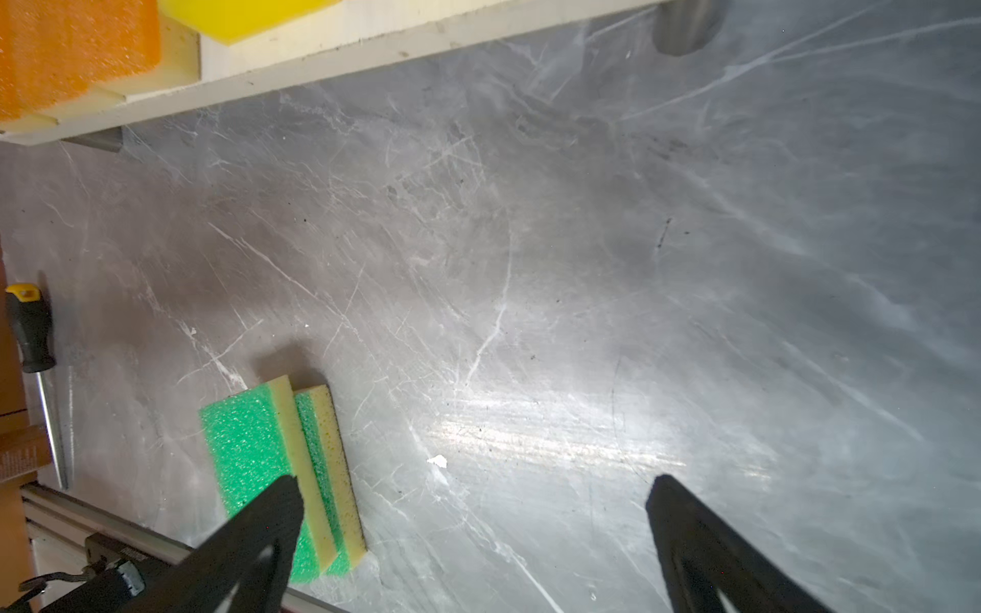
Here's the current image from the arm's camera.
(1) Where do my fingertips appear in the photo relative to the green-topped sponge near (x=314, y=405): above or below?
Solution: Below
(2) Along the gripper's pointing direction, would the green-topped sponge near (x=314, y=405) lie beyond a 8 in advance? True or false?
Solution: False
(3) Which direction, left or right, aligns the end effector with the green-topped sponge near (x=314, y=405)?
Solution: Left
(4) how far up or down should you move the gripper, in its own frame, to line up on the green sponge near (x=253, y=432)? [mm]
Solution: 80 mm down
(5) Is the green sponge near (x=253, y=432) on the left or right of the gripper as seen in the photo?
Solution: Left
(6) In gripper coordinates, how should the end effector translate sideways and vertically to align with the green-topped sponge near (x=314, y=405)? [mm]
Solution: 108 mm left; 77 mm down
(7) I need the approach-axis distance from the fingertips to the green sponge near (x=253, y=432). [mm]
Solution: 95 mm
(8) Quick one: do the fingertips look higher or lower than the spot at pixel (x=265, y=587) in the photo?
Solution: Higher
